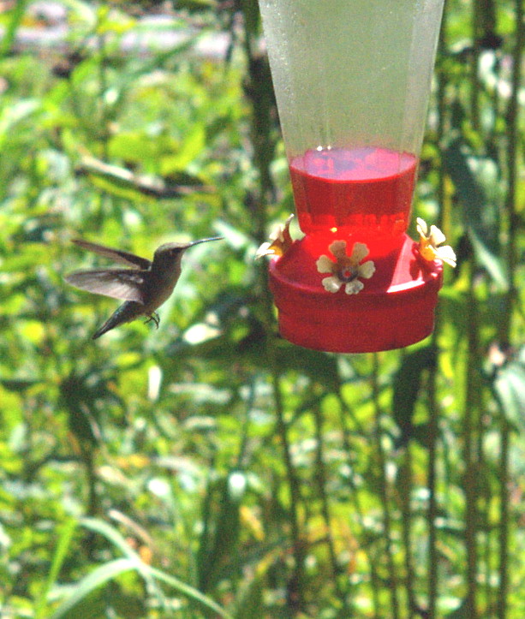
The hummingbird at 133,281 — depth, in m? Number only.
0.967
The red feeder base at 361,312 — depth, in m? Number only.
0.852
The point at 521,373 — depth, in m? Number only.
1.076
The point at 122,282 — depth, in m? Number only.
0.959
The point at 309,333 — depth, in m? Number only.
0.865
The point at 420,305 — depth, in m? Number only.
0.865
